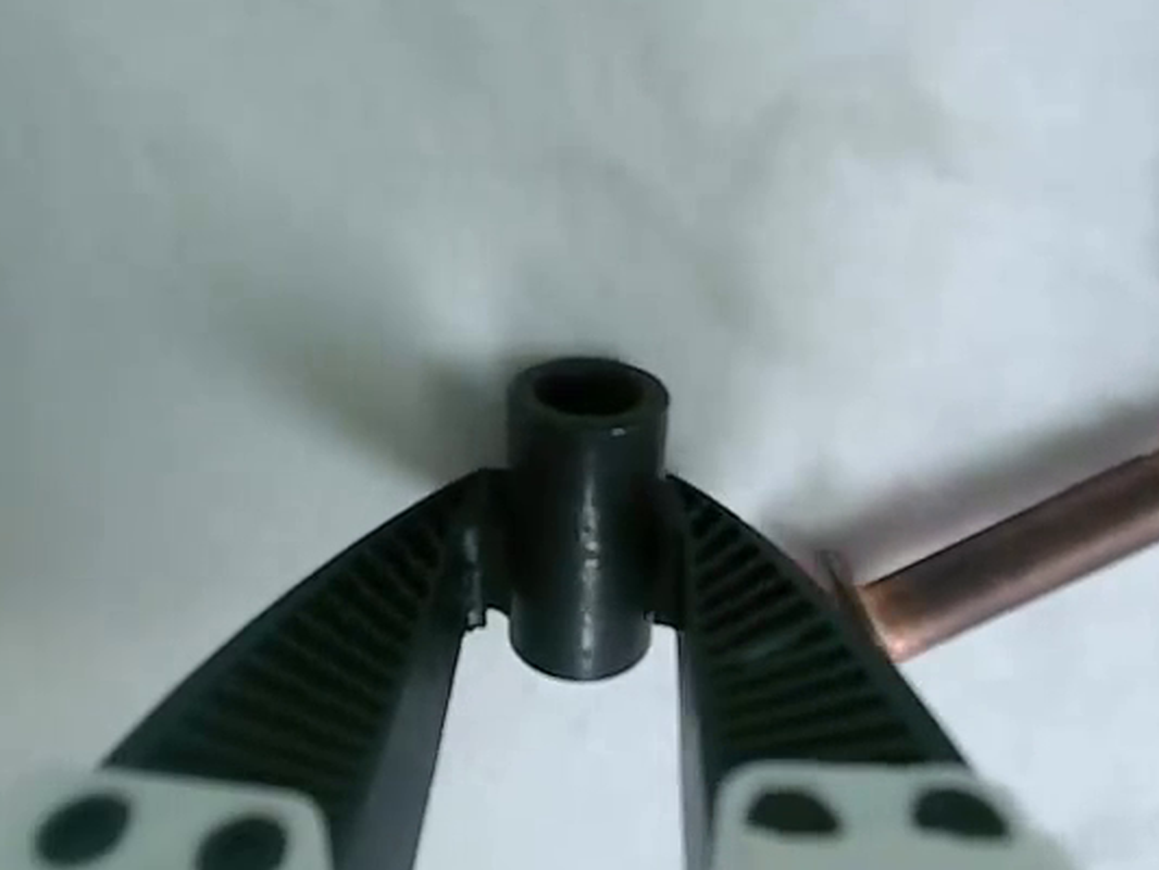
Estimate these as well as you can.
Tell me the width of the black sleeve in the real world. (in millimetres) No need to be exact. Number only. -> 17
Length of the black sleeve? (in millimetres) No need to be exact. Number only. -> 40
What depth would a depth sensor at the camera report for the black sleeve? (in millimetres) No need to be exact. Number only. -> 108
Compute the depth of the copper bolt in camera coordinates. (in millimetres) No need to be exact. Number only. -> 108
